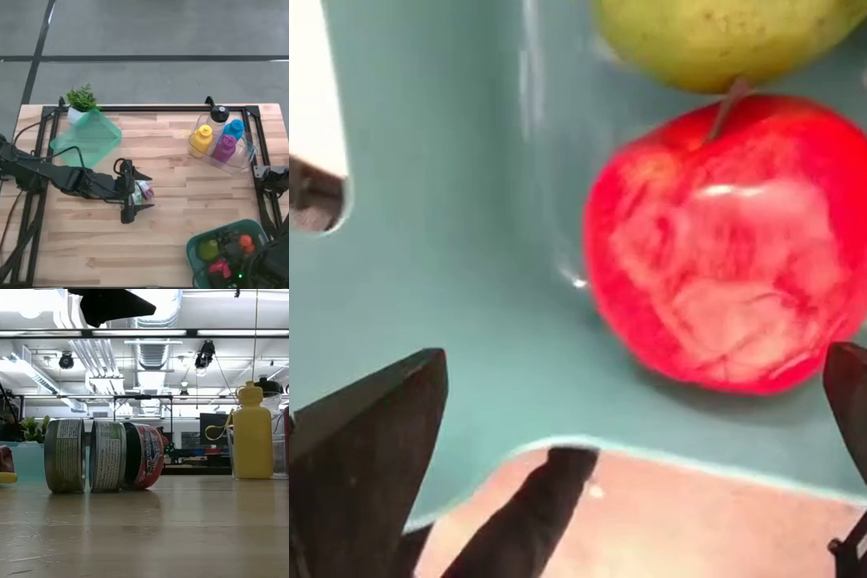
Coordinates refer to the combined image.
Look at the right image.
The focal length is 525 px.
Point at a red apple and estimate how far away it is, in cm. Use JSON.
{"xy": [734, 241], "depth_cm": 12.0}
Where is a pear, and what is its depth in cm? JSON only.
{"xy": [731, 34], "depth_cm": 10.7}
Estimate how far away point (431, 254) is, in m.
0.165
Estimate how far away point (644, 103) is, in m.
0.178
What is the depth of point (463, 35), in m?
0.170
